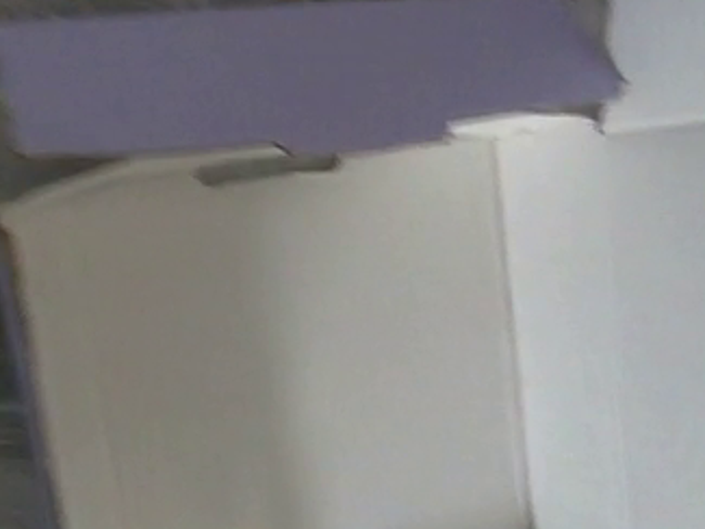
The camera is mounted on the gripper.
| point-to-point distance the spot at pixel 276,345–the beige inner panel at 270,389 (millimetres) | 11 |
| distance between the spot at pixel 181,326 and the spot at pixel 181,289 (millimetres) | 9 |
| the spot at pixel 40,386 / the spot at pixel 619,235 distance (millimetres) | 145 |
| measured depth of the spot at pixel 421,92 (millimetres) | 182 |
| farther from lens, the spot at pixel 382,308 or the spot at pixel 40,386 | spot at pixel 382,308 |
